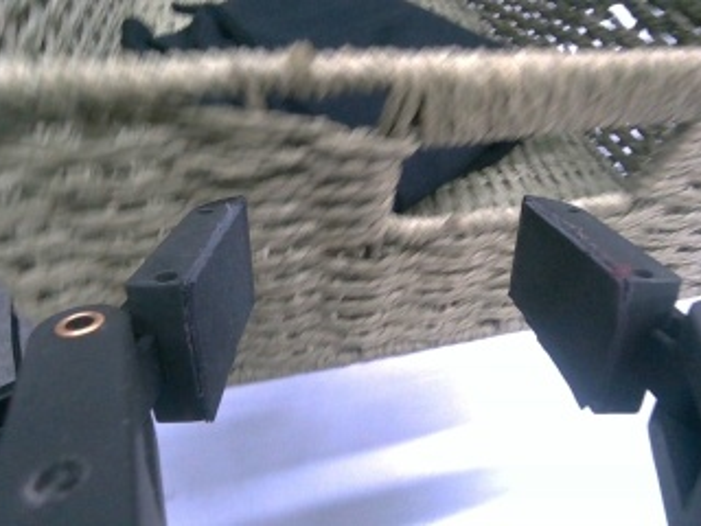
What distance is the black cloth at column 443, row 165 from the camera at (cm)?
About 21.2 centimetres from the camera.

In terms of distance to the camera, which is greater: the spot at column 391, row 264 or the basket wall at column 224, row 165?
The spot at column 391, row 264, I'd say.

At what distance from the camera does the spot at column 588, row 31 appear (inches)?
The spot at column 588, row 31 sits about 10.2 inches away.

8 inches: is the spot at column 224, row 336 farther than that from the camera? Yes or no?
No

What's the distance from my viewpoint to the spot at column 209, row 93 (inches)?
The spot at column 209, row 93 sits about 3.3 inches away.

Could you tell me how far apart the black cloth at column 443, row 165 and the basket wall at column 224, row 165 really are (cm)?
Just about 13.6 centimetres.

